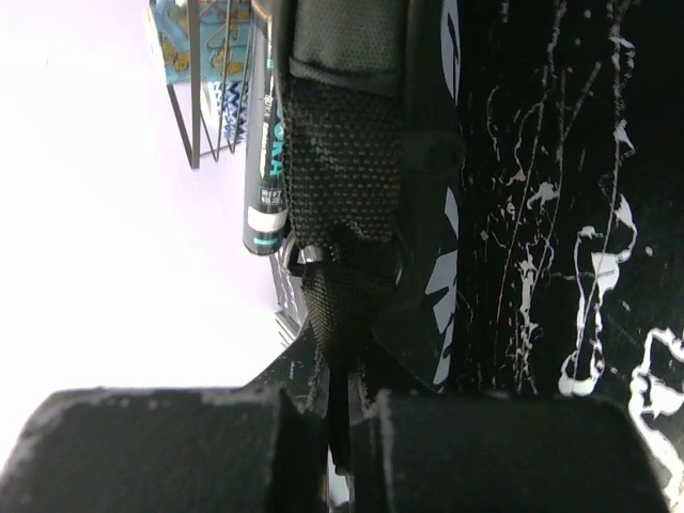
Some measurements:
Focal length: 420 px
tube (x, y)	column 265, row 160
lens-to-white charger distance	can't see any white charger
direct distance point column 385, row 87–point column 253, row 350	35.0 in
